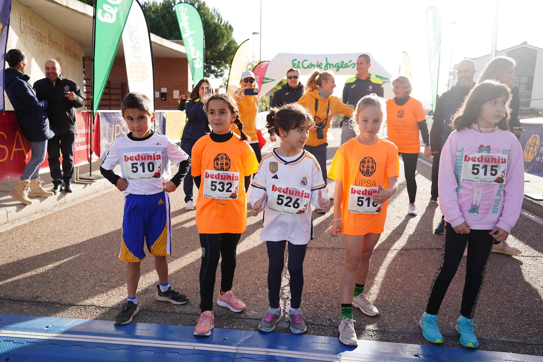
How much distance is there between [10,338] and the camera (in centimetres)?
283

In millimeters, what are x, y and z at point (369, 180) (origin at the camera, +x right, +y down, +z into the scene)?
(704, -7, 2963)

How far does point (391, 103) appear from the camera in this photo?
21.1 feet

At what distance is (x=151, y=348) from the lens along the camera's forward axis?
278 cm

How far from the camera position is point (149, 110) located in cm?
318

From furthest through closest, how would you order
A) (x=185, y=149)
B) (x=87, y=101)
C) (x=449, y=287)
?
(x=87, y=101)
(x=185, y=149)
(x=449, y=287)

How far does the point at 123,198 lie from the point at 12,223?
1.99 meters

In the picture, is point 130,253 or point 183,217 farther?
point 183,217

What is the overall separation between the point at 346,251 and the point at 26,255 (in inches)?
138

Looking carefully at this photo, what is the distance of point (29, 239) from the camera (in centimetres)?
496

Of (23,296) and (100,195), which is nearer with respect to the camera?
(23,296)

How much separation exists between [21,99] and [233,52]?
3677 cm

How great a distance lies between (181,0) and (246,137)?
39.3 metres

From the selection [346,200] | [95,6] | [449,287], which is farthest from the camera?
[95,6]

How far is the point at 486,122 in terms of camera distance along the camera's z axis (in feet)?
9.28

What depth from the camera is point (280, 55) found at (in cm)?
1759

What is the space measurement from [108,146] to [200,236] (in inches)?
274

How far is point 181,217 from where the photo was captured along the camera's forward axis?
609cm

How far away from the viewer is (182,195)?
7.66m

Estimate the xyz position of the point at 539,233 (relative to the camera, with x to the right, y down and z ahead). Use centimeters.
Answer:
(365, 71, 563)

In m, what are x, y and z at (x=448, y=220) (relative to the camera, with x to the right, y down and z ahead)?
(1.22, 0.27, 2.86)

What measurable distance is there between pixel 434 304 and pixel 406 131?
3725 mm
